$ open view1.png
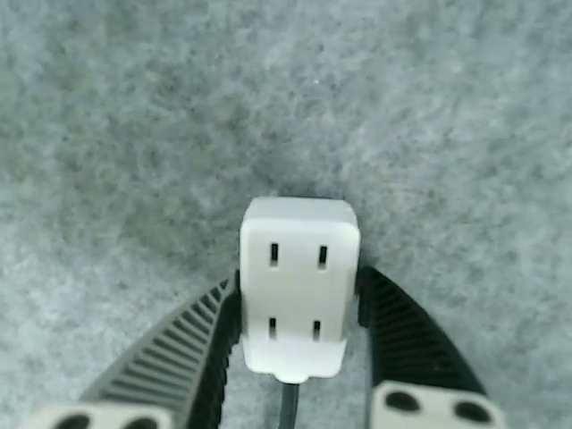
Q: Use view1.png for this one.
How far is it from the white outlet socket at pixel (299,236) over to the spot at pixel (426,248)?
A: 4.4 centimeters
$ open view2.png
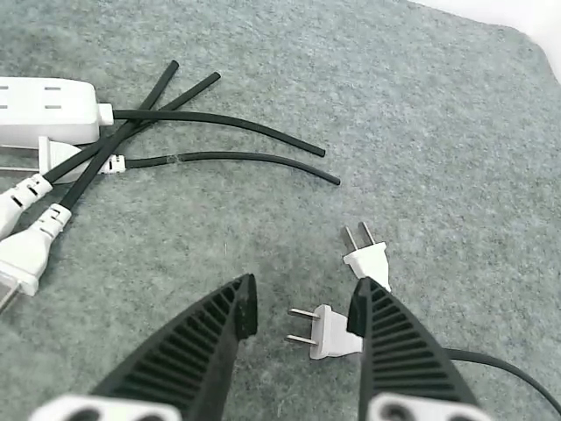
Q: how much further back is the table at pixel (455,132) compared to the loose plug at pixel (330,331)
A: 15.1 centimeters
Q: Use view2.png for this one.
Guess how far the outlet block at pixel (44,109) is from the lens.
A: 18.8 centimeters
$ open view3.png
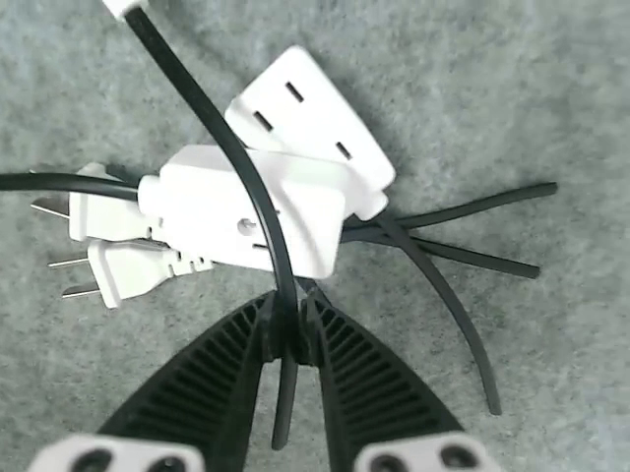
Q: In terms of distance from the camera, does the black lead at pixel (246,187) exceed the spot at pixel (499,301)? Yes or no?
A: no
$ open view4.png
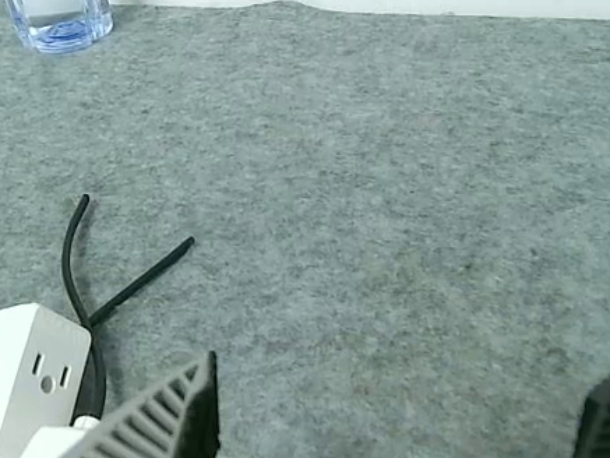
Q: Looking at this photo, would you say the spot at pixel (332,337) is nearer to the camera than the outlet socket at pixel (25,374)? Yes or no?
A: no
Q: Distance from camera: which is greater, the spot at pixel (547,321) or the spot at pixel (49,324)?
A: the spot at pixel (547,321)
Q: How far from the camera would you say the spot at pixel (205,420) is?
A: 10.7 centimeters
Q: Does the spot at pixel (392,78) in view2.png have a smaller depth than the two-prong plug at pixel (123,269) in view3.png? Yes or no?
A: no
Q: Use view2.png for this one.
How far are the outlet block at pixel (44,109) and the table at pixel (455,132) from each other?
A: 29.9 centimeters
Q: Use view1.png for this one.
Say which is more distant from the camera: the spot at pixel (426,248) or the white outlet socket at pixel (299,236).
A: the spot at pixel (426,248)
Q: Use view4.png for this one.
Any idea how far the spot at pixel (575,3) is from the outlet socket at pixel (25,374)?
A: 38.7 centimeters
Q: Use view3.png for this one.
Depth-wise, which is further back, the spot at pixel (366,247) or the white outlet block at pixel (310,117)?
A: the spot at pixel (366,247)
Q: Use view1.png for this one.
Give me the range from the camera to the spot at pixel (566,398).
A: 13.7 centimeters
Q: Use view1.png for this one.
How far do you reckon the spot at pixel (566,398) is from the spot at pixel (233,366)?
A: 11.4 centimeters
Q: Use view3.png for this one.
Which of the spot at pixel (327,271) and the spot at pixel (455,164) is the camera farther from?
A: the spot at pixel (455,164)
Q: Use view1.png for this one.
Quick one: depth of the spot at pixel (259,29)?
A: 10.2 centimeters
